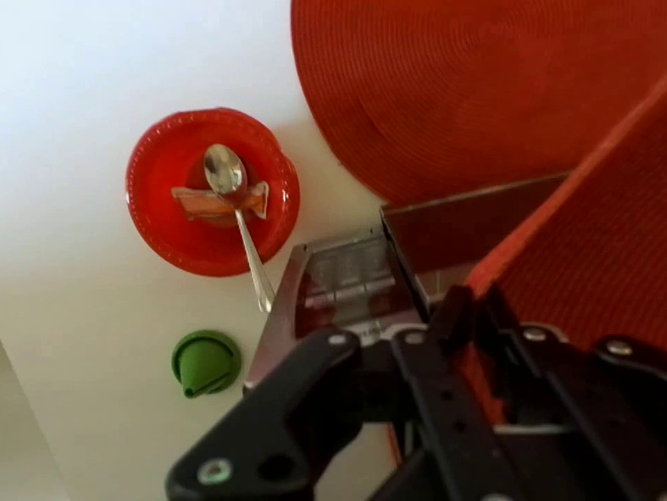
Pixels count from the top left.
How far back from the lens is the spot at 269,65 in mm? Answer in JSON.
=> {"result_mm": 479}
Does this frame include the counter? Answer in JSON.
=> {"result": true}
